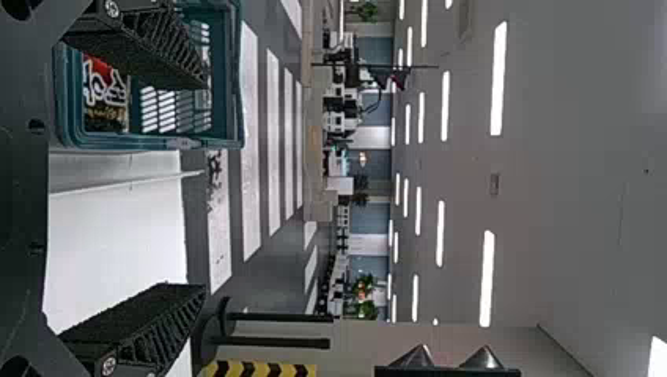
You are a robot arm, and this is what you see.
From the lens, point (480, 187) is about 4.51 m away.
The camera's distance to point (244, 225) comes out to 3.25 m.
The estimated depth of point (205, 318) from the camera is 2.43 m.
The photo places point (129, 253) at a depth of 0.49 m.
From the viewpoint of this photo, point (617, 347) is 2.11 m away.
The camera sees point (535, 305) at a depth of 3.05 m.
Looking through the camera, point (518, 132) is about 3.46 m away.
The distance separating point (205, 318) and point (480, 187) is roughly 3.66 m.
